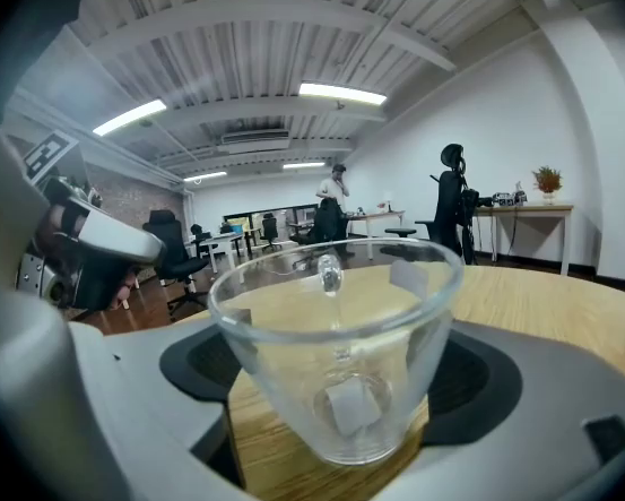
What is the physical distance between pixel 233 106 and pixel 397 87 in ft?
9.29

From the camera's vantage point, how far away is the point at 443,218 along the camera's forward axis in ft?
3.15

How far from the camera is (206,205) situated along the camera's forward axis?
5071 mm

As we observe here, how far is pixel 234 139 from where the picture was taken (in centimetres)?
293.2

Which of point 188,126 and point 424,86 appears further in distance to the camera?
point 188,126

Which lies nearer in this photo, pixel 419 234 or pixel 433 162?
pixel 433 162

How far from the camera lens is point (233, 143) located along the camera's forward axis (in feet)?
9.71

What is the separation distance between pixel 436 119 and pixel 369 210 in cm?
281.4

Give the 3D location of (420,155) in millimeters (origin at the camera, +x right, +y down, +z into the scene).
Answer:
(1850, -1626, 2326)

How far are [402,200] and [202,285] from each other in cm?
396.3

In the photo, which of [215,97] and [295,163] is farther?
[295,163]

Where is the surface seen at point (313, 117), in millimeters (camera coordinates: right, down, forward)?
(-35, -2814, 3016)

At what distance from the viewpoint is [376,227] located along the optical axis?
14.213ft

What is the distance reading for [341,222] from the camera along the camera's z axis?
8.453 feet

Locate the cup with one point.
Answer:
(339, 356)

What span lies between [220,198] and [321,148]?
3.54 metres

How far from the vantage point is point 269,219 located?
18.324 feet

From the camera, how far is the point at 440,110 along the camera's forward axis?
64.95 inches
